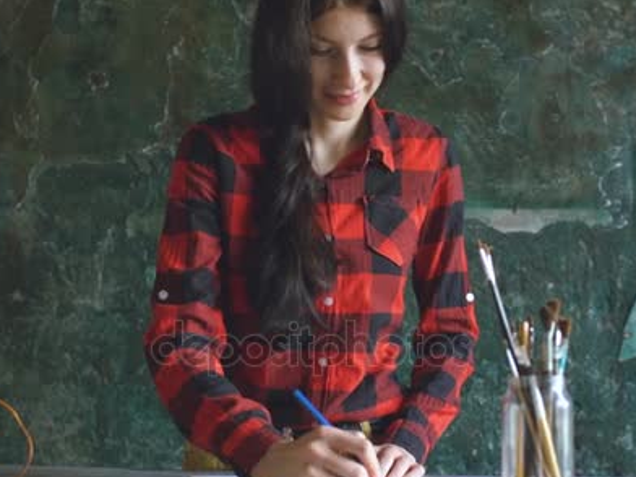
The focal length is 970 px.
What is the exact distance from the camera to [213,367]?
154 centimetres

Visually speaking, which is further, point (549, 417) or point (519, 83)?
point (519, 83)

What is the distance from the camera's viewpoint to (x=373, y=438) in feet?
5.45

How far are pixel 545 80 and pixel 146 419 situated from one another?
1.50 metres

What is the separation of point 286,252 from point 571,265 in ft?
4.20

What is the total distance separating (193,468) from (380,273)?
0.49 meters

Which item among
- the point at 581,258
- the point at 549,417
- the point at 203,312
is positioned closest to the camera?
the point at 549,417

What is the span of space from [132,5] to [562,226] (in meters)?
1.40

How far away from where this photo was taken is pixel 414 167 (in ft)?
6.08

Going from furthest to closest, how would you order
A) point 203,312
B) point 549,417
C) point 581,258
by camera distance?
1. point 581,258
2. point 203,312
3. point 549,417

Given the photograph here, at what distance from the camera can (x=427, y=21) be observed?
110 inches

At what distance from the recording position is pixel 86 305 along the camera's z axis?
9.36 feet

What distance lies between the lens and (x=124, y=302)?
2.84m

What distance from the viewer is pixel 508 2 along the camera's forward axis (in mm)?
2761

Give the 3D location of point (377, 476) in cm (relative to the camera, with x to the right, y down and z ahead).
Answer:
(7, 30, 122)

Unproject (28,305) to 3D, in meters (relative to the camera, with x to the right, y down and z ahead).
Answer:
(-0.86, 0.20, 2.88)

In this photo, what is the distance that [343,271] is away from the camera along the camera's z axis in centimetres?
174

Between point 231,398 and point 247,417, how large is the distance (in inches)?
2.0

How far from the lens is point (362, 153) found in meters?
1.80

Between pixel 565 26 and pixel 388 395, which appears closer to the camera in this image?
pixel 388 395

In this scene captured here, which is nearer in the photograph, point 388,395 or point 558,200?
point 388,395

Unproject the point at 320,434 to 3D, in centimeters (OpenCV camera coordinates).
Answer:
(0, 25, 125)

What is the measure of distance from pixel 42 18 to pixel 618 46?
168cm
